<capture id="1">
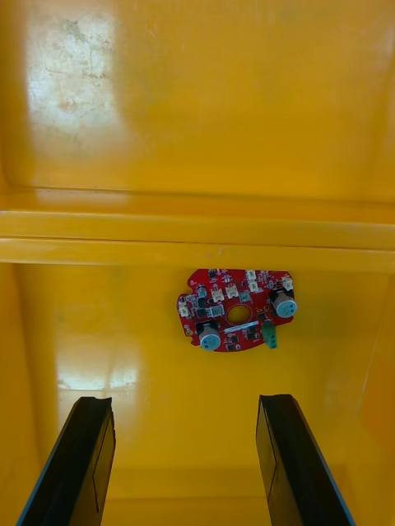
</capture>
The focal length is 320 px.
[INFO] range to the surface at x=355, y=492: 12.3 inches
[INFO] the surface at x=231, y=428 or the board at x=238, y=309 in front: the board at x=238, y=309
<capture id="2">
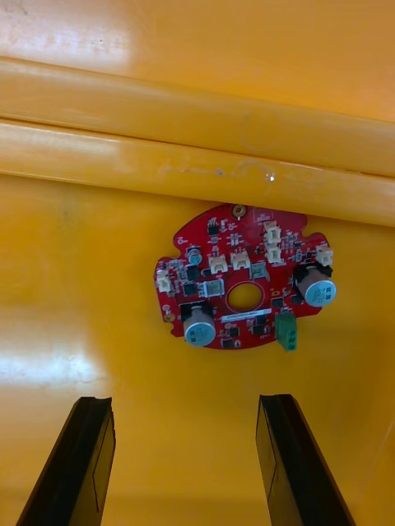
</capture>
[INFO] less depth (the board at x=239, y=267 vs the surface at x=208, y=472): the board at x=239, y=267
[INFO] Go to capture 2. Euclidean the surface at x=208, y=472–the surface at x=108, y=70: 10.1 inches
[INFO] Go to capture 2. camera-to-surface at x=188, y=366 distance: 7.8 inches
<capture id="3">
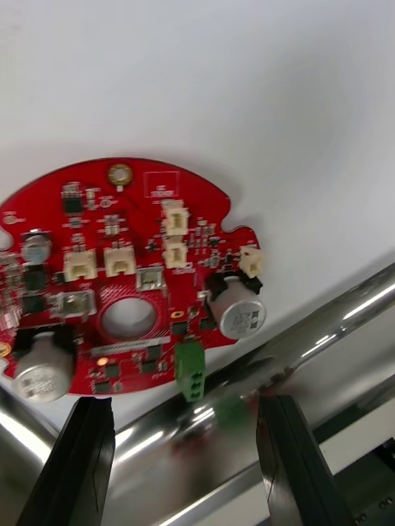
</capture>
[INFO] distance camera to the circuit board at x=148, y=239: 3.8 inches
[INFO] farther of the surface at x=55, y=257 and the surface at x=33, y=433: the surface at x=33, y=433
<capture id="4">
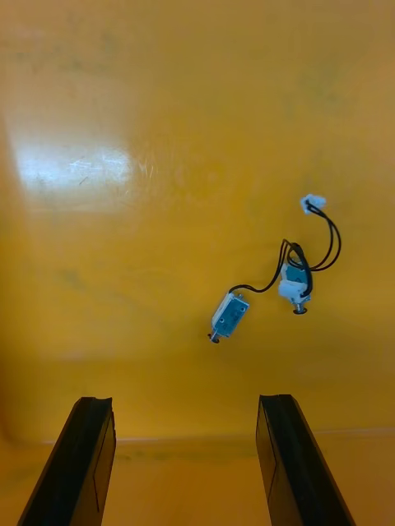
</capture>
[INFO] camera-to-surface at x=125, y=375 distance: 7.0 inches
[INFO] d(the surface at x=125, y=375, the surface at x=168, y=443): 1.9 inches
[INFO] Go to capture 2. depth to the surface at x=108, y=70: 5.6 inches
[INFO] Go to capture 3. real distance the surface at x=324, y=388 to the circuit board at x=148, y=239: 3.5 inches
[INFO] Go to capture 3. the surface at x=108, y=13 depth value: 3.4 inches
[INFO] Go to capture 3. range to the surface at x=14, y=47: 3.4 inches
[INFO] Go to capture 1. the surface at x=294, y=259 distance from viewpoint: 7.4 inches
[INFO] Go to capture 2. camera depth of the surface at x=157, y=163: 3.8 inches
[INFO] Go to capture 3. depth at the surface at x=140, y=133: 3.9 inches
